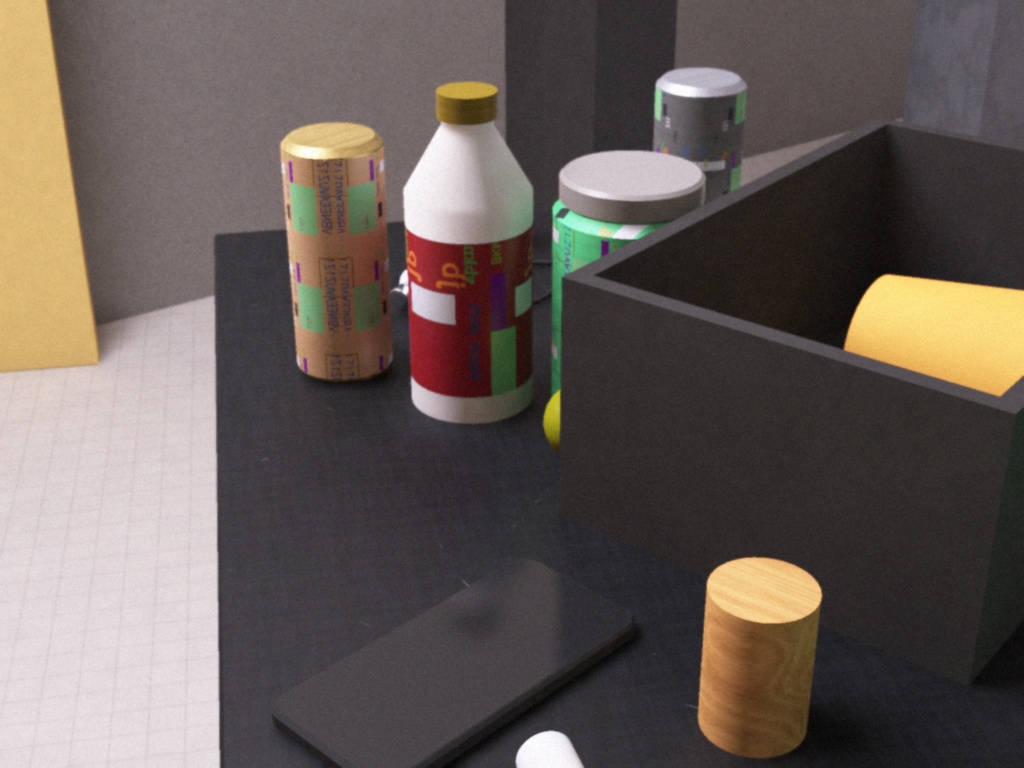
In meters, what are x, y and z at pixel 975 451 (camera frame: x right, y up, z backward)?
(0.168, -0.024, -0.526)

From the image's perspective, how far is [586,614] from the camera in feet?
1.95

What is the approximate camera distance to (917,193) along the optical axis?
2.698 ft

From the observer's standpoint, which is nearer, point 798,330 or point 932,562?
point 932,562

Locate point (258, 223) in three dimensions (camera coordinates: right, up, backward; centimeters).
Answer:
(-54.2, 34.3, -310.9)

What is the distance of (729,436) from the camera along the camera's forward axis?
59.6 cm

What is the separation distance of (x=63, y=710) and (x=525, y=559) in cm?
144.5

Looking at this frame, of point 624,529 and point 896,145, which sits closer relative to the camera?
point 624,529

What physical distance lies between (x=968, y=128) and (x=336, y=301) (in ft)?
4.86

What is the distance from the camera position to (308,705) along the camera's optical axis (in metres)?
0.54

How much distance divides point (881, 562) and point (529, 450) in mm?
214

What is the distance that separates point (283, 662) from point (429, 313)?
0.722 feet

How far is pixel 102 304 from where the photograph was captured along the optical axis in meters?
2.96

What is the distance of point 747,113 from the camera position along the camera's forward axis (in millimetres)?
3864

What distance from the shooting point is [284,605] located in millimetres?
615

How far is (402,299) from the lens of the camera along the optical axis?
87.6 centimetres

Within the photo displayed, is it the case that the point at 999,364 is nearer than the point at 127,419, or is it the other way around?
the point at 999,364
